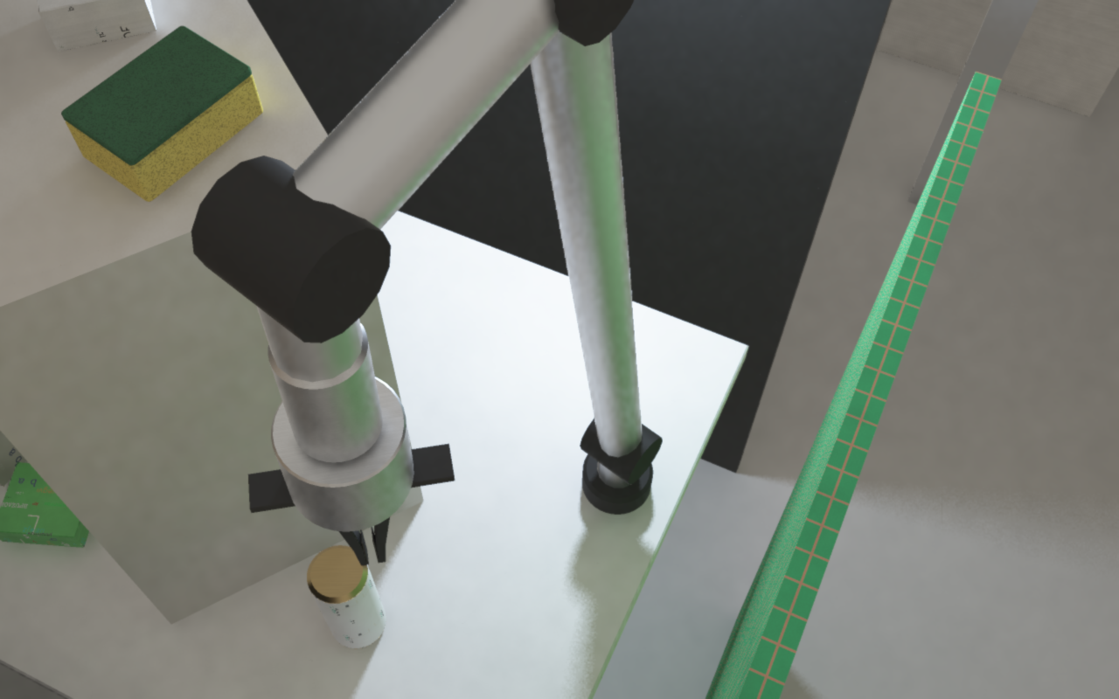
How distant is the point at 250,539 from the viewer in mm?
1023

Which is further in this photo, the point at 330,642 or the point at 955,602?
the point at 955,602

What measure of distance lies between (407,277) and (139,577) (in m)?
0.468

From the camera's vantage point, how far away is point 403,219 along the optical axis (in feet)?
4.398

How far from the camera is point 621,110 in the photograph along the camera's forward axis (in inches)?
56.58

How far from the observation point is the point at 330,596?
0.951m

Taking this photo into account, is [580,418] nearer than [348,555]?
No

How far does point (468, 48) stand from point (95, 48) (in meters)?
0.423

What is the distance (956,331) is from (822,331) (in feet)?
0.890

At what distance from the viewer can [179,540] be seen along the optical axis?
961 millimetres

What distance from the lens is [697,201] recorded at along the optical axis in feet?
4.960

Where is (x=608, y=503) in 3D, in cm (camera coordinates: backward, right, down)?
(-111.5, 4.9, 15.4)

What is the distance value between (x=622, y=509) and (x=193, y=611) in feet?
1.407

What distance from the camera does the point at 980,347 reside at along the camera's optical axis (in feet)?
7.281

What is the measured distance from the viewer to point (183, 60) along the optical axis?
0.709 meters

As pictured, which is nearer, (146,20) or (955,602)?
(146,20)

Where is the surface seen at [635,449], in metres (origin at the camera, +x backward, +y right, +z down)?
(-1.047, 0.072, 0.094)
